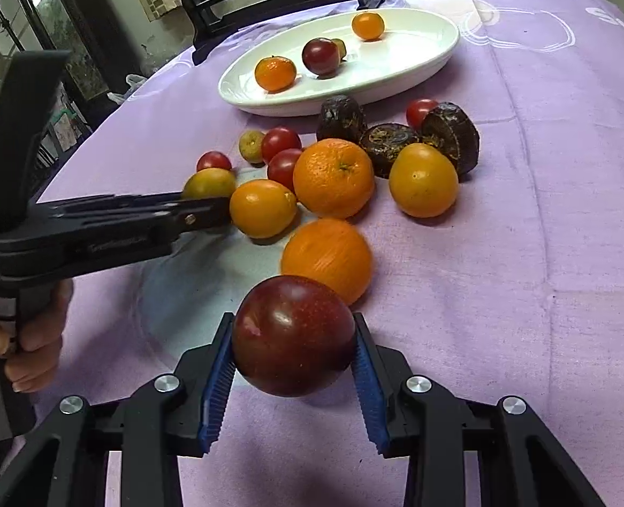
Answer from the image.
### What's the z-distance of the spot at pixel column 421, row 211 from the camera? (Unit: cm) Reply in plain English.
The camera is 16.1 cm from the spot at pixel column 421, row 211.

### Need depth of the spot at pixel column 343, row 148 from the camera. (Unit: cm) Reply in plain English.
I'd estimate 17.1 cm.

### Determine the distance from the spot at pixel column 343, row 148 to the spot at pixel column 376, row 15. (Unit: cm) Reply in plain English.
Around 26.4 cm, point to point.

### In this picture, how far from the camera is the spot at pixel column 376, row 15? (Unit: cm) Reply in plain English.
30.6 cm.

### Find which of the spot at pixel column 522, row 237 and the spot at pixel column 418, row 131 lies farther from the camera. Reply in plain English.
The spot at pixel column 418, row 131 is farther.

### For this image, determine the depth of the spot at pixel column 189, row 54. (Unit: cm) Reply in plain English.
Close to 57.8 cm.

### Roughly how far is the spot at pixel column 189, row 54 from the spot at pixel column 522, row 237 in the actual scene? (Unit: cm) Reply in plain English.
It comes to 70.7 cm.

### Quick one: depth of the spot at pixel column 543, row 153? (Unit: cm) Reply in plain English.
The depth is 16.7 cm.

